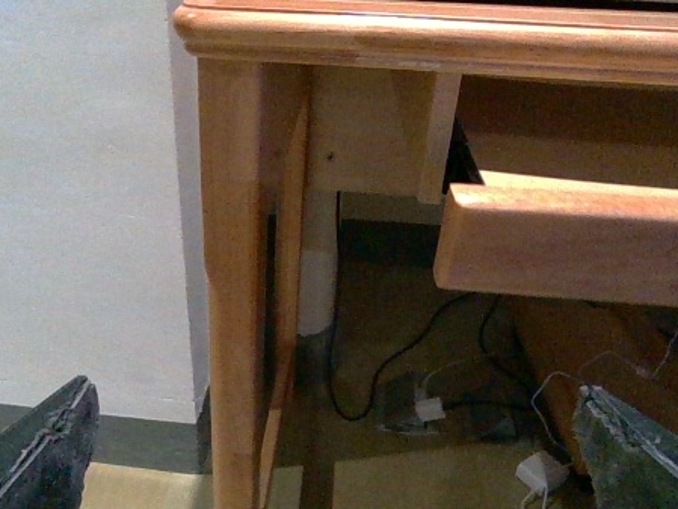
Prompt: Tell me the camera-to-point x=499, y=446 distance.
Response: 100.2 cm

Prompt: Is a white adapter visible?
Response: Yes

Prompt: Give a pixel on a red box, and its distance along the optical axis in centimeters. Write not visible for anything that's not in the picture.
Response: not visible

